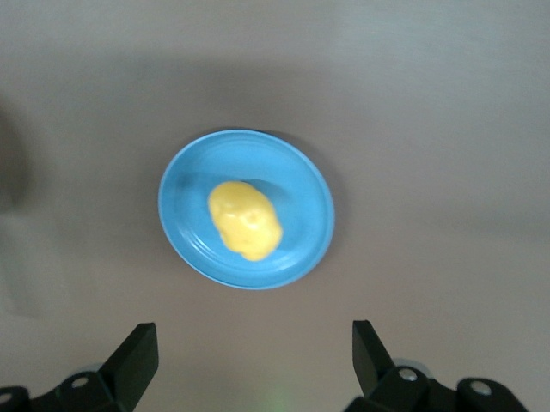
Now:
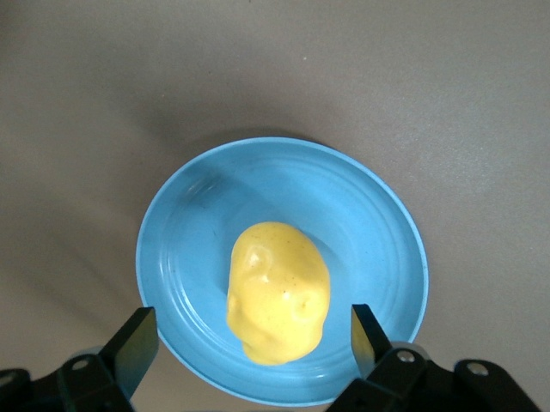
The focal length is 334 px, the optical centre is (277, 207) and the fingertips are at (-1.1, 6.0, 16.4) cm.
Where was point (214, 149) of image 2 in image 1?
[171, 163]
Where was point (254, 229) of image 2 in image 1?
[215, 192]
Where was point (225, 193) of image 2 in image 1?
[194, 181]
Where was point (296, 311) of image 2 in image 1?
[250, 222]
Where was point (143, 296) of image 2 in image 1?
[176, 249]
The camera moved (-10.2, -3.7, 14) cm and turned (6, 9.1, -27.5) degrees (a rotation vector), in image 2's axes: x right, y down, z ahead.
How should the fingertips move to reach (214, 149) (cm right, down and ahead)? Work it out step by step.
In image 1: (171, 163)
Lens distortion: small
Corrected for the turn = (171, 163) rotated by (-6, -9.1, 27.5) degrees = (140, 137)
Parallax in x = 140 − 214 = -74 px
Pixels from centre = 140 − 277 = -137 px
Depth = (focal length × move right − pixels from centre × move ahead) / parallax = (334 × (-10.2) − (-137) × 14) / (-74) = (-3406.8 − (-1918)) / (-74) = -1488.8 / (-74) = 20.1 cm
Right of the camera = (x − centre x) × depth / focal length = (214 − 277) × 20.1 / 334 = -3.8 cm
Down from the camera = (y − centre y) × depth / focal length = (149 − 207) × 20.1 / 334 = -3.5 cm
From the fingertips = (right, down, depth) − fingertips = (-3.8, -3.5, 20.1) − (-1.1, 6.0, 16.4) = (-2.7, -9.5, 3.7) cm
Is that point where the fingertips would close? no
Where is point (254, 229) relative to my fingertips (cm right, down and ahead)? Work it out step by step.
In image 1: (215, 192)
Lens distortion: small
Corrected for the turn = (215, 192) rotated by (-6, -9.1, 27.5) degrees = (167, 185)
Parallax in x = 167 − 254 = -87 px
Pixels from centre = 167 − 277 = -110 px
Depth = (focal length × move right − pixels from centre × move ahead) / parallax = (334 × (-10.2) − (-110) × 14) / (-87) = (-3406.8 − (-1540)) / (-87) = -1866.8 / (-87) = 21.5 cm
Right of the camera = (x − centre x) × depth / focal length = (254 − 277) × 21.5 / 334 = -1.5 cm
Down from the camera = (y − centre y) × depth / focal length = (229 − 207) × 21.5 / 334 = 1.4 cm
From the fingertips = (right, down, depth) − fingertips = (-1.5, 1.4, 21.5) − (-1.1, 6.0, 16.4) = (-0.4, -4.6, 5.1) cm
Is that point where the fingertips would close? no
